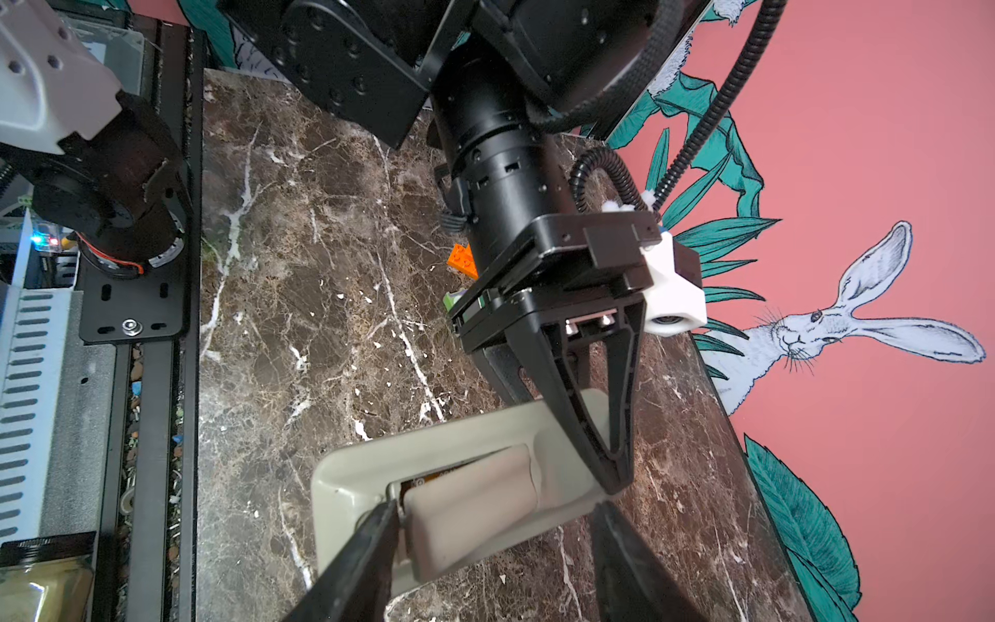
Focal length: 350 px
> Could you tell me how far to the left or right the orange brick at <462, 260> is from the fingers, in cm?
Just about 3.9 cm to the left.
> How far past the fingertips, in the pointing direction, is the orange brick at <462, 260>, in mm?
Roughly 408 mm.
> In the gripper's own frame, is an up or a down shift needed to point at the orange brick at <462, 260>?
The gripper should go down.
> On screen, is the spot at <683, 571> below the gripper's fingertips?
Yes.
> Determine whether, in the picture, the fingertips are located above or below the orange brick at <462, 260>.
The fingertips appear below the orange brick at <462, 260> in the picture.
